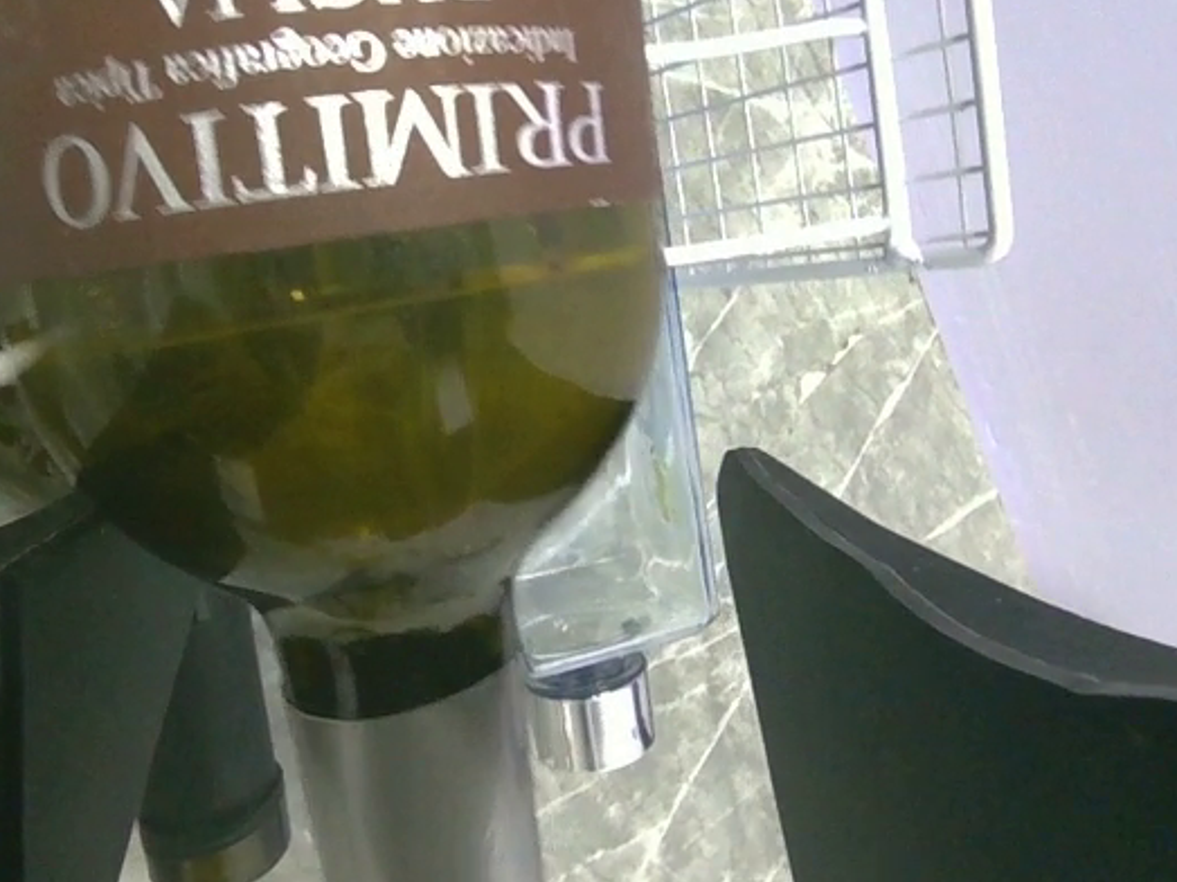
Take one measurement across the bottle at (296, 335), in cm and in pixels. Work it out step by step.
Actual size ≈ 6.1 cm
Opposite edges: (36, 363), (660, 296)
Size in pixels = sqrt((660 - 36)^2 + (363 - 296)^2) = 628 px
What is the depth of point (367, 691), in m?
0.105
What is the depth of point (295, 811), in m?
0.257
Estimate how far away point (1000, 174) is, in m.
0.186
